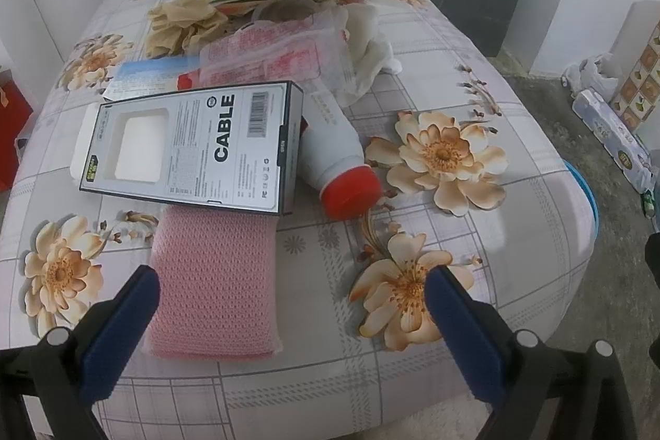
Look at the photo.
The red cap at x=353, y=191 lies at roughly 7.8 inches from the camera.
The distance of the pink knitted cloth at x=211, y=257 from the red cap at x=353, y=191 is about 3.8 inches.
In reality, the red cap at x=353, y=191 is 1.6 inches wide.
The pink knitted cloth has a depth from the camera of 7.5 inches.
